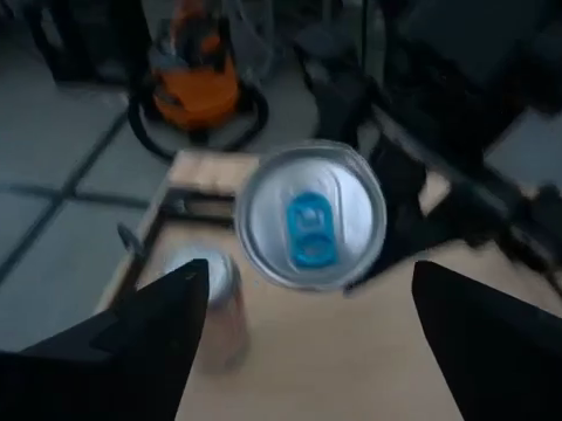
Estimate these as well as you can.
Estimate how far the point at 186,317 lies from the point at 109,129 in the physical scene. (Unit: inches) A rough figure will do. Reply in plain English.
About 103 inches, straight-line.
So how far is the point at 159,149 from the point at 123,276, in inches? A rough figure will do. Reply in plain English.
Best guess: 64 inches.
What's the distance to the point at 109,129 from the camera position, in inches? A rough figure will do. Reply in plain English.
That's 95 inches.
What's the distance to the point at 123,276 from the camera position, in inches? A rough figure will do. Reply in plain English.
Somewhere near 23 inches.
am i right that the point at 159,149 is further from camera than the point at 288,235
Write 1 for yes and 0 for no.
1
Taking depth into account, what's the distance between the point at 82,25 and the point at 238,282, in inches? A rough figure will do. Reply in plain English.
I get 107 inches.
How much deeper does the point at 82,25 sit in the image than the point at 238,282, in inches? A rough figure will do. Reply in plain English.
It's 82 inches farther away.
